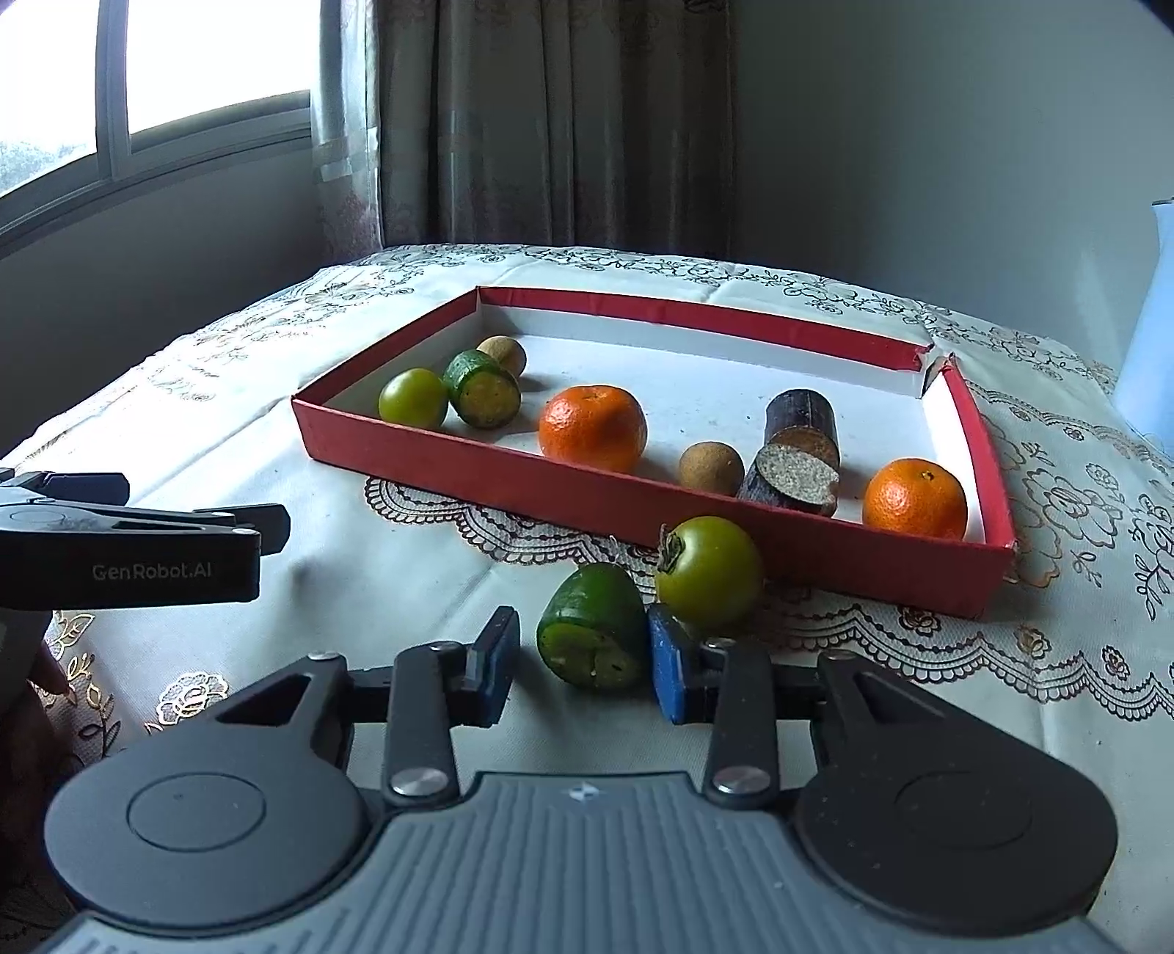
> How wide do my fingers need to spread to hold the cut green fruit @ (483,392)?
4.2 centimeters
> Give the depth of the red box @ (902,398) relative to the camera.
29.2 centimeters
